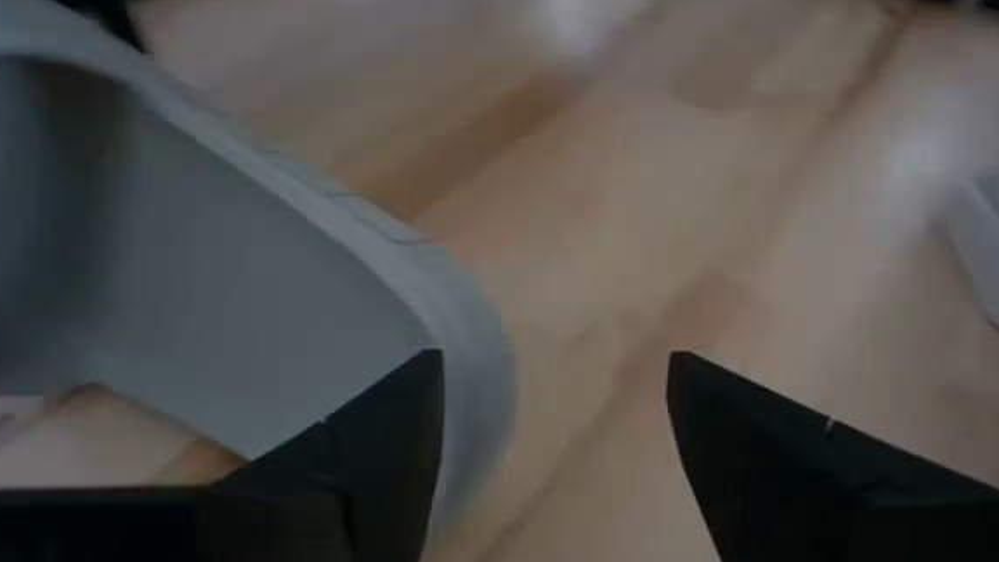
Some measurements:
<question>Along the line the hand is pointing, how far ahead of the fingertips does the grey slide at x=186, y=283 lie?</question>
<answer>0.060 meters</answer>
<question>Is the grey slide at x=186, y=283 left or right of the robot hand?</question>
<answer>Left</answer>
